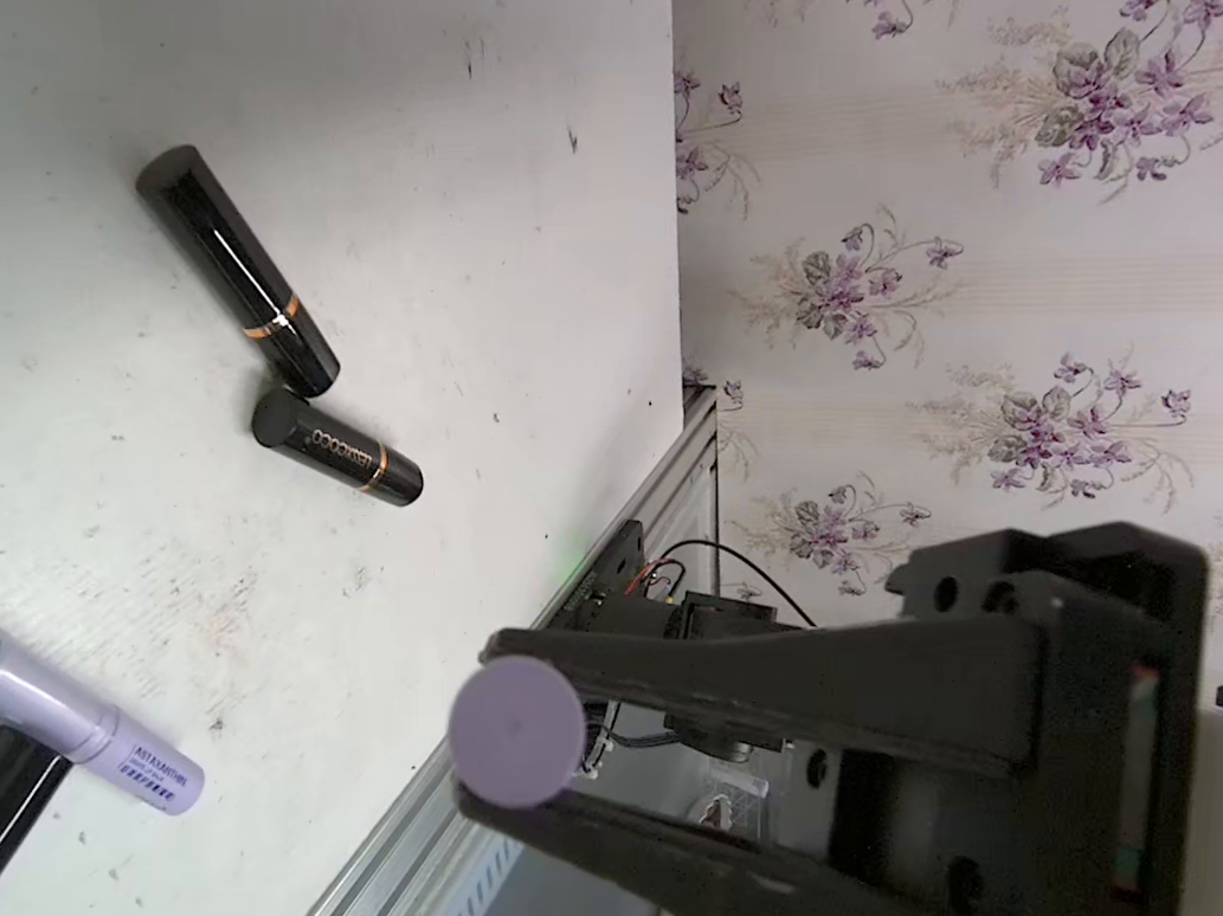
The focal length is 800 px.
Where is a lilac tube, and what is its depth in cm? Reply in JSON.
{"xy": [515, 729], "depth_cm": 9.7}
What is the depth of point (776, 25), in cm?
60.6
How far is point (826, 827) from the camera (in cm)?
15.4
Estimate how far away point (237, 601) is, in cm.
27.6
